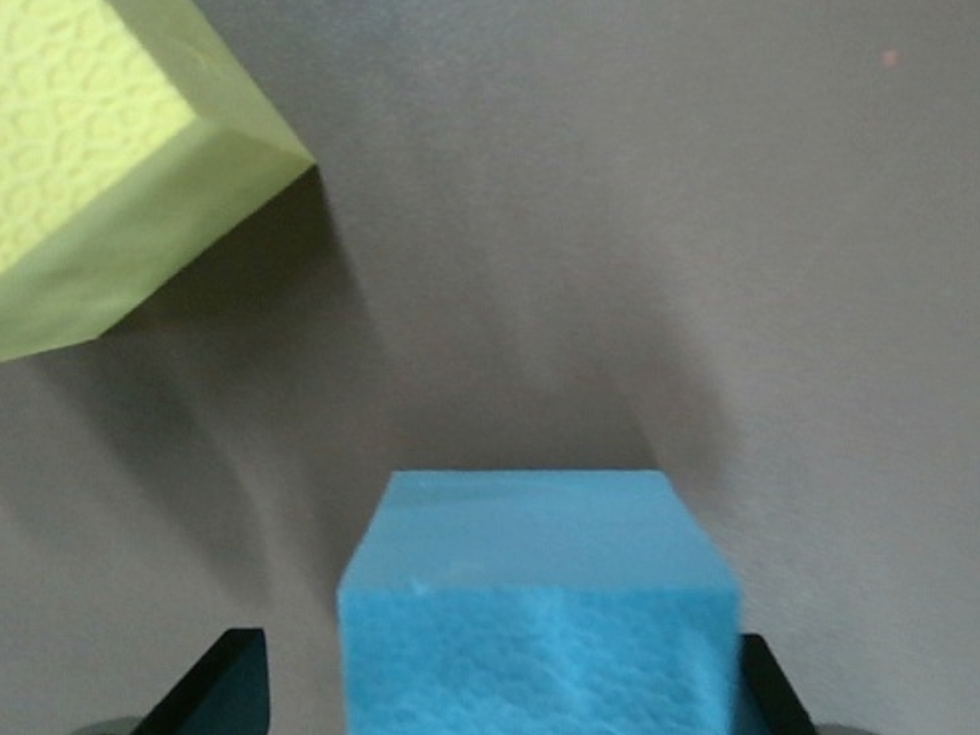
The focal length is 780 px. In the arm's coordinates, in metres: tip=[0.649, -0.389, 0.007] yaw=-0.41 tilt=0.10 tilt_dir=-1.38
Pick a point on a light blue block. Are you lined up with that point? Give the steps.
Light blue block: at (537, 678)
Going straight down, the gripper lands at: (494, 676)
Gap right in the picture ≈ 0.008 m
Gap up in the picture ≈ 0.027 m
Picture right, in the arm's axes = (cos(yaw), sin(yaw)) = (cos(-0.41), sin(-0.41)) = (0.917, -0.399)
Picture up, in the arm's axes = (-sin(yaw), cos(yaw)) = (0.399, 0.917)
Move = gap right * picture right + gap up * picture up = 0.008 * (0.917, -0.399) + 0.027 * (0.399, 0.917) = (0.018, 0.022) m
Target = tip + move = (0.649, -0.389) + (0.018, 0.022) = (0.667, -0.367) m
Length of the move = sqrt(0.018^2 + 0.022^2) = 0.028 m
Lined up (within 0.02 m)? 0.028 >= 0.02, so no
